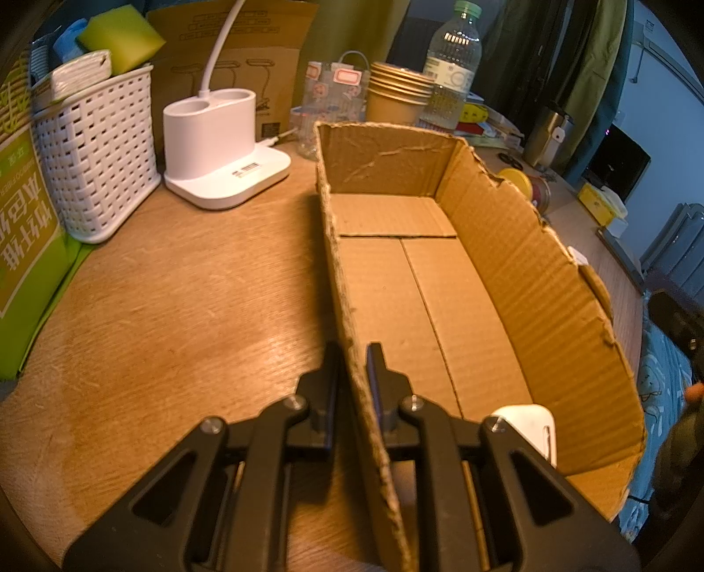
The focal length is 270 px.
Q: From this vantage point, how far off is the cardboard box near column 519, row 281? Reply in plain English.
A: The camera depth at the cardboard box near column 519, row 281 is 5.8 in.
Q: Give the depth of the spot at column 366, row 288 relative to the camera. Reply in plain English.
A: The distance between the camera and the spot at column 366, row 288 comes out to 6.3 in.
